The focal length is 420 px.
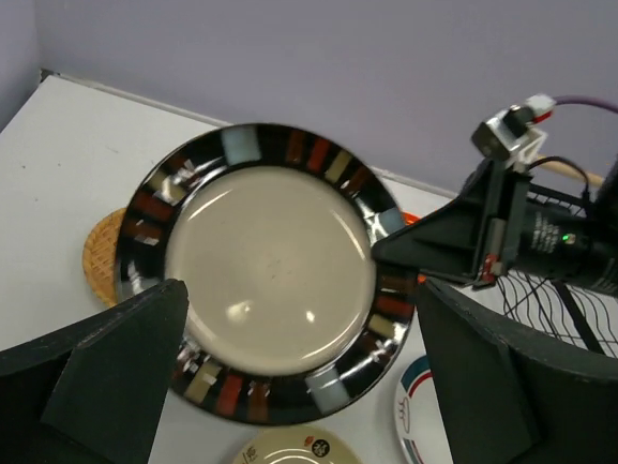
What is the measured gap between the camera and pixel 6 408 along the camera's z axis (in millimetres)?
65

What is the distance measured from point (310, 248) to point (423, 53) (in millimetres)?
504

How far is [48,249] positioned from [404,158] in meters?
0.62

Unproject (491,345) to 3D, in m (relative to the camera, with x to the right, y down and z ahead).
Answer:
(0.039, 0.024, 0.088)

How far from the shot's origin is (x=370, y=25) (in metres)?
0.64

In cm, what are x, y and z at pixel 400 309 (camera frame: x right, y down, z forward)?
(6.8, 5.8, 31.1)

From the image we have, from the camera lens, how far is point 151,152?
611mm

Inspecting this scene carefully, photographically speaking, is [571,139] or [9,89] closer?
[9,89]

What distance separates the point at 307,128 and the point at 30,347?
0.72m

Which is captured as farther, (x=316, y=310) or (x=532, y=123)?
(x=532, y=123)

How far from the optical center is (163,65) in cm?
68.0

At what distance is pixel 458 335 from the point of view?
108mm

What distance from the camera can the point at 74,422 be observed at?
0.269ft

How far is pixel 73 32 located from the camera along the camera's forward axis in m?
0.64

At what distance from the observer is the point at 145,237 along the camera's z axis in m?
0.27

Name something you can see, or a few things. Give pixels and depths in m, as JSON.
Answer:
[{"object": "woven tan plate", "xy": [103, 257], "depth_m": 0.450}]

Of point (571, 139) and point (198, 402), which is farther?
point (571, 139)

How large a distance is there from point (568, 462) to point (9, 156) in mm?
616
